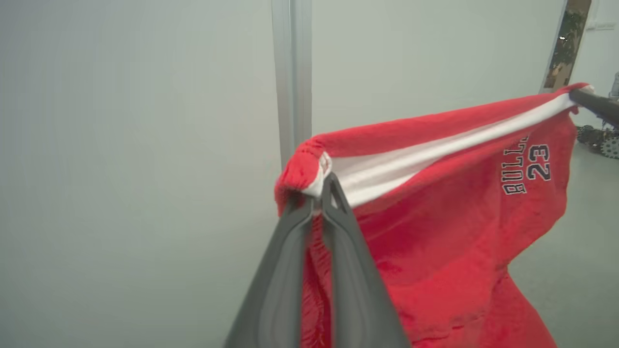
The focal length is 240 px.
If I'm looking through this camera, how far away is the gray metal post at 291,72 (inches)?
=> 14
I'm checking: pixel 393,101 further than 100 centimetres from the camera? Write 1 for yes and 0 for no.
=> 0
